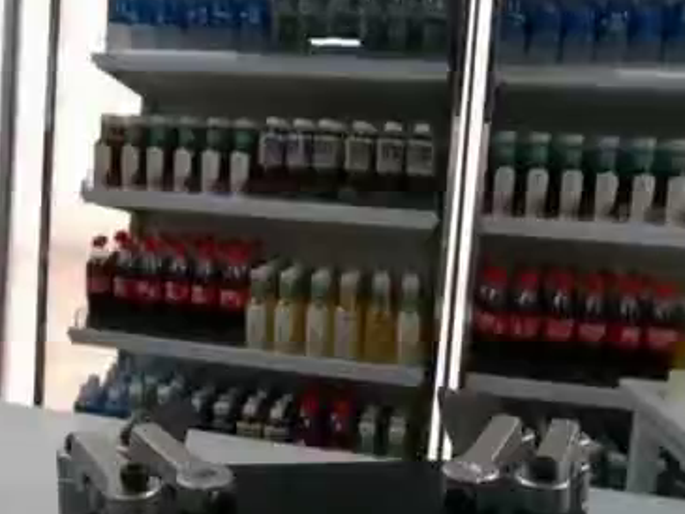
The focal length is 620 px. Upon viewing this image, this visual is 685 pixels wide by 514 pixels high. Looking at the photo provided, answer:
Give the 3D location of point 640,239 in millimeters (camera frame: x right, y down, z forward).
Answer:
(627, -37, 1352)

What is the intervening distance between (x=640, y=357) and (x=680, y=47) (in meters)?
0.677

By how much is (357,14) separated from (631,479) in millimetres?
1152

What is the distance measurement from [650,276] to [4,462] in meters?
1.435

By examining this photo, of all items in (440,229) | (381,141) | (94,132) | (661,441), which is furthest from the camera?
(94,132)

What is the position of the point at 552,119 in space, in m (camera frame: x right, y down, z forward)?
(0.524, -0.345, 1.605)

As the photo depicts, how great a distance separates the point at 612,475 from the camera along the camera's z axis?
133.6cm

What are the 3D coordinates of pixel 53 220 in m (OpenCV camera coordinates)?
(-1.028, -0.130, 2.147)

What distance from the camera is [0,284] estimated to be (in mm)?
2190

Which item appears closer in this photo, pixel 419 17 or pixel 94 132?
pixel 419 17

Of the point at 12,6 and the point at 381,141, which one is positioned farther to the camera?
the point at 12,6

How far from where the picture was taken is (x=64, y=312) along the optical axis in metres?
2.156

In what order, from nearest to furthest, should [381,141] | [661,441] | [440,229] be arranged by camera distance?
[661,441] < [440,229] < [381,141]

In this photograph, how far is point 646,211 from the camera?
54.67 inches

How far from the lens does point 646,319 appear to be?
1367 mm

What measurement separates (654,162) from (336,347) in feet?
2.622

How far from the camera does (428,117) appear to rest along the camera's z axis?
5.405 feet

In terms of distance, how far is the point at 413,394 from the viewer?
5.164ft

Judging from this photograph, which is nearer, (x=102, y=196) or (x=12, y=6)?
(x=102, y=196)

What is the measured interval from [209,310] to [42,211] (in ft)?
1.501

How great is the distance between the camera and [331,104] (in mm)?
1657

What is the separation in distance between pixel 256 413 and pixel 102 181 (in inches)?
27.74

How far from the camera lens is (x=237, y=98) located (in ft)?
5.648
